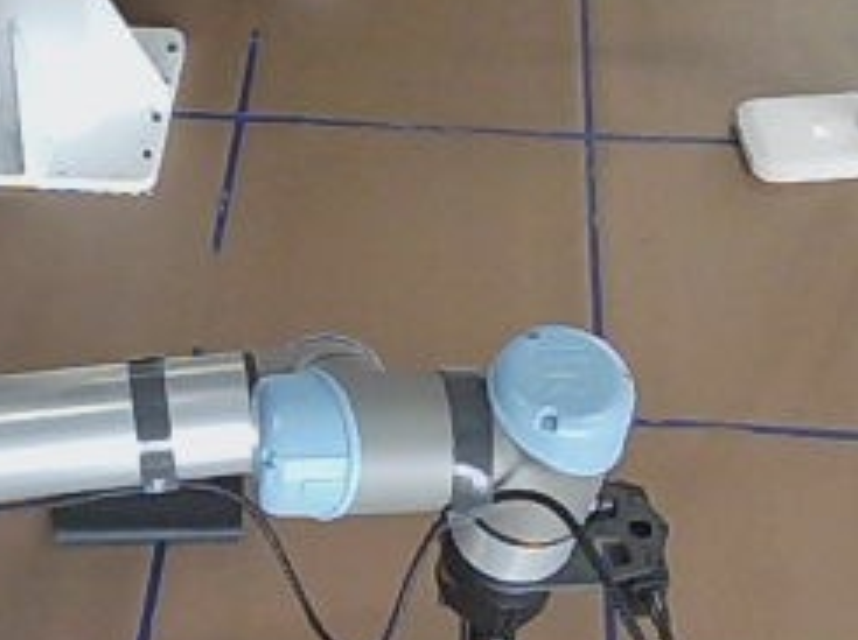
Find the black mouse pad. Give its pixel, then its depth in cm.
(141, 515), 115.1 cm
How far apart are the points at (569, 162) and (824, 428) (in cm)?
42.3
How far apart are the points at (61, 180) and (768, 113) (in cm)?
79.0
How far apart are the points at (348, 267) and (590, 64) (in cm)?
43.6
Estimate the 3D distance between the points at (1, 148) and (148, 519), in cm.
52.5
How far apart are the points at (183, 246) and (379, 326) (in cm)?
23.4
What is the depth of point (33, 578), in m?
1.138
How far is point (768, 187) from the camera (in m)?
1.418
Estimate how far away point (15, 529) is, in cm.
116.4
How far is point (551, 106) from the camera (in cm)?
150.0
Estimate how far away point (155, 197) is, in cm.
140.5
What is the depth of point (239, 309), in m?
1.318
